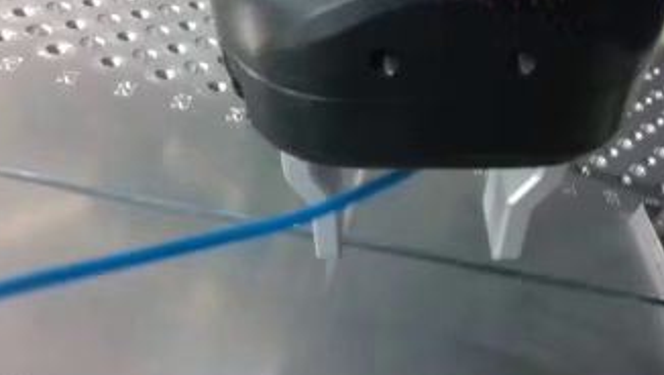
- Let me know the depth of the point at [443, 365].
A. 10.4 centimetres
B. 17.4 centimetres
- B
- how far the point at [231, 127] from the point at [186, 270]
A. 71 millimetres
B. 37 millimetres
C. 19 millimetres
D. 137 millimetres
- A
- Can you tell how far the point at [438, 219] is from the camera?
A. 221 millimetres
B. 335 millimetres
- A
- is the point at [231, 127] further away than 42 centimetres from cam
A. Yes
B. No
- B
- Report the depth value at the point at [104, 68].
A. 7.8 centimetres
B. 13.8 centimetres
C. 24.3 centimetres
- C
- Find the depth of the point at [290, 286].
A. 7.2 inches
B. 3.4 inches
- A
